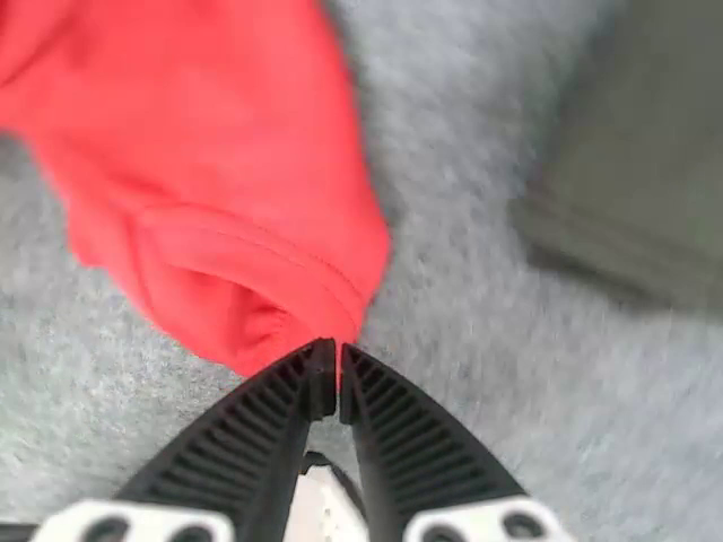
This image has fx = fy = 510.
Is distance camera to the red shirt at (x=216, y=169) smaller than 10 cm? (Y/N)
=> N
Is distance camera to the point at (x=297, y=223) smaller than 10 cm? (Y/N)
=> N
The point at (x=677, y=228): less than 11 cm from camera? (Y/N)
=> N
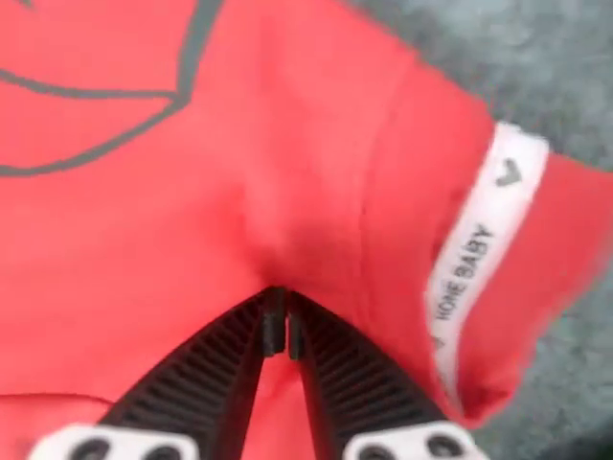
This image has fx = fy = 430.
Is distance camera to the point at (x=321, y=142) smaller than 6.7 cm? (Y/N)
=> N
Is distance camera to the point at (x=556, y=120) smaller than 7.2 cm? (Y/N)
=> N
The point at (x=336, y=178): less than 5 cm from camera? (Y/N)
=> N
